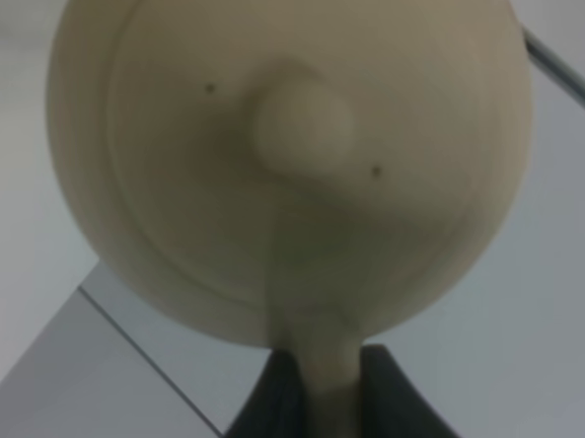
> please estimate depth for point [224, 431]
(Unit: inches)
~20.9 inches
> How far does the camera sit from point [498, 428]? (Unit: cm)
~45.3 centimeters
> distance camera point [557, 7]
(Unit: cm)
~34.3 centimeters
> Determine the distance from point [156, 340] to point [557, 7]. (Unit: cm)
~39.6 centimeters
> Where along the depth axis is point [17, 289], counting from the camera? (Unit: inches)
~15.3 inches
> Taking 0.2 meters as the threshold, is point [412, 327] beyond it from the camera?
yes
